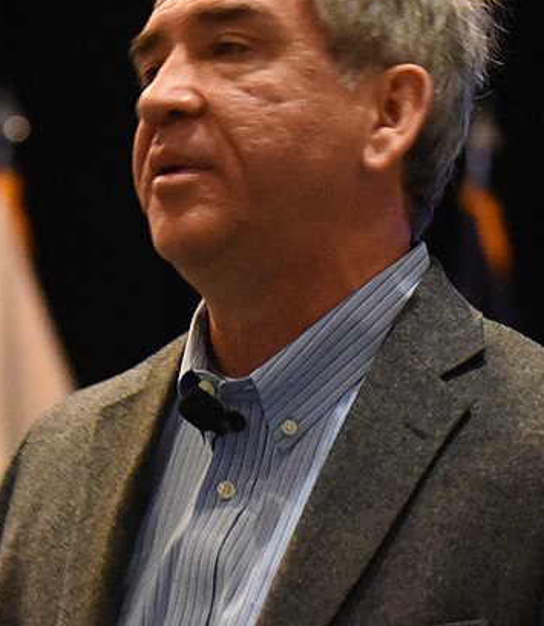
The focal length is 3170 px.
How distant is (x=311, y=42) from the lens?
3.58 metres

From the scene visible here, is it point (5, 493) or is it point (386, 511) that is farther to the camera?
point (5, 493)

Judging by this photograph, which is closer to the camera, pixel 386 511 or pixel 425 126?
pixel 386 511

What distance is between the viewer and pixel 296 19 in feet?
11.8

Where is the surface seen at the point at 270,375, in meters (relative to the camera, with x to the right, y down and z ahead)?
(0.00, 0.07, 3.45)

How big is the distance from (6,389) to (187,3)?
3.55m

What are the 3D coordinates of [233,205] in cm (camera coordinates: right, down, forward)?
(-4, -12, 345)

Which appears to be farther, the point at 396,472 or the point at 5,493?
the point at 5,493

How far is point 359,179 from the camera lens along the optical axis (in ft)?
11.9

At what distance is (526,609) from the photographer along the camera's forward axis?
3.03 m

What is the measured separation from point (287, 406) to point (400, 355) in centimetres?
14

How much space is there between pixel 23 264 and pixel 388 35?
11.9 ft

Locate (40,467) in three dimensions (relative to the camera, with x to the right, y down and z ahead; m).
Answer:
(-0.28, 0.18, 3.78)

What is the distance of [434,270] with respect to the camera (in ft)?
12.0

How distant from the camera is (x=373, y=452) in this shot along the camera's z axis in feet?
10.6

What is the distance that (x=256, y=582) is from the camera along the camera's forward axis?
3.22m

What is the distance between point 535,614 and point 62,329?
519cm

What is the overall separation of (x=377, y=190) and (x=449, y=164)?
313 millimetres

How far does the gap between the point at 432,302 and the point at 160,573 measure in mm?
435

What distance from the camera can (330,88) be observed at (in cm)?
356

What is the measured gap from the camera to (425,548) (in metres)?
3.09
